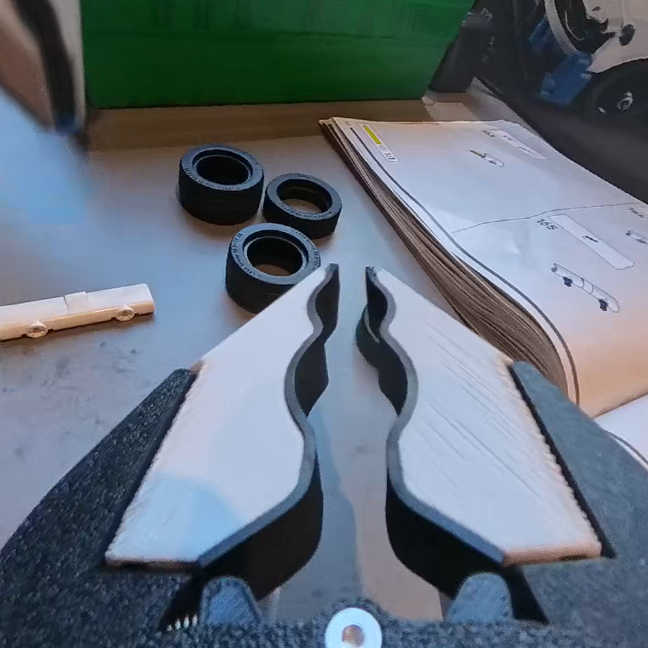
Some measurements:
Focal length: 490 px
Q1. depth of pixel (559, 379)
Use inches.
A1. Pixel (559, 379) sits about 8.4 in away.

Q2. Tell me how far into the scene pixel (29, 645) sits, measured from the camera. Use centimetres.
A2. The depth is 5.7 cm.

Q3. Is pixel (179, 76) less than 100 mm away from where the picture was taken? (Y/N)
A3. N

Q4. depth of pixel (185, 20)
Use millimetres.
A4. Looks like 288 mm.

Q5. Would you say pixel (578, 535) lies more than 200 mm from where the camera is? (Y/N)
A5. N

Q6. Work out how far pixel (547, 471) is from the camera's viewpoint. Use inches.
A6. I'd estimate 2.9 in.

